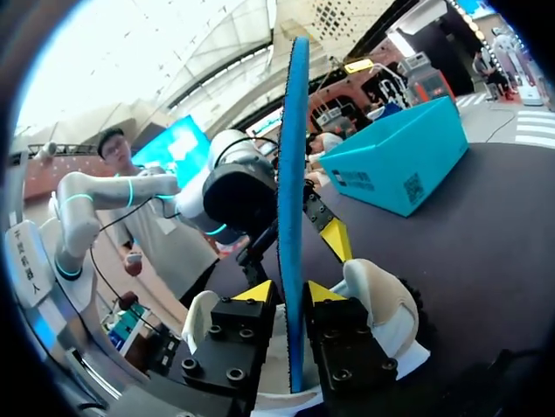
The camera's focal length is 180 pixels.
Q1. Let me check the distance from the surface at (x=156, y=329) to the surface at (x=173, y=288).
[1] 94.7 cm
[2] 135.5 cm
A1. 2

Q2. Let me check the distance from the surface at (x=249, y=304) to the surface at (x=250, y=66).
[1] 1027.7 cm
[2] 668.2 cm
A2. 2

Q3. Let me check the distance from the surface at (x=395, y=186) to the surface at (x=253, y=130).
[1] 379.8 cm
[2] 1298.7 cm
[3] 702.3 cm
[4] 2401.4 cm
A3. 3

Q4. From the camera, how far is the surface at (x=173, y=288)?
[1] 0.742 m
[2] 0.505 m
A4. 1

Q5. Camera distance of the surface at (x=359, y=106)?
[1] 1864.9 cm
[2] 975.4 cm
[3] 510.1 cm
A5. 3

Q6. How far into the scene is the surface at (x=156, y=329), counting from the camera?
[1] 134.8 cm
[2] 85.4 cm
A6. 1

